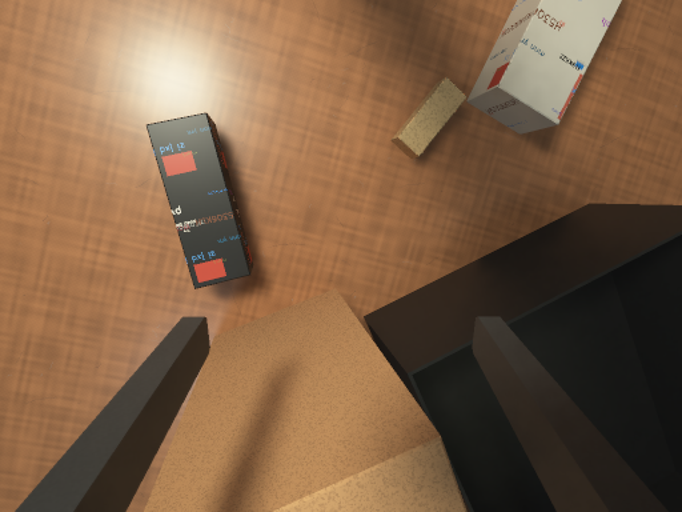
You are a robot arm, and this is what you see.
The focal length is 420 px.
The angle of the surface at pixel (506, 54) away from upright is 1°.
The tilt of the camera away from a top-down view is 12°.
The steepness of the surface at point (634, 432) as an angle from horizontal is 0°.
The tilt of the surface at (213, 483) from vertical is 0°.
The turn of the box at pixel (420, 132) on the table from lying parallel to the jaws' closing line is 50°.
